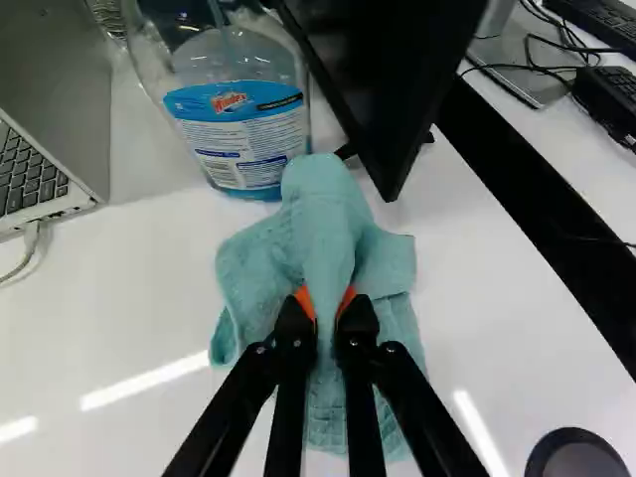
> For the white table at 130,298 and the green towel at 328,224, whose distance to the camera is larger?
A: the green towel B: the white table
B
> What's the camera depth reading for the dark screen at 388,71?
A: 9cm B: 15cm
B
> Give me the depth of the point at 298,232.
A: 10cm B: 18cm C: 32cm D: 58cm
B
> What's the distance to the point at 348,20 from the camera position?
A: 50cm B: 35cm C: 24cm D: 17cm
D
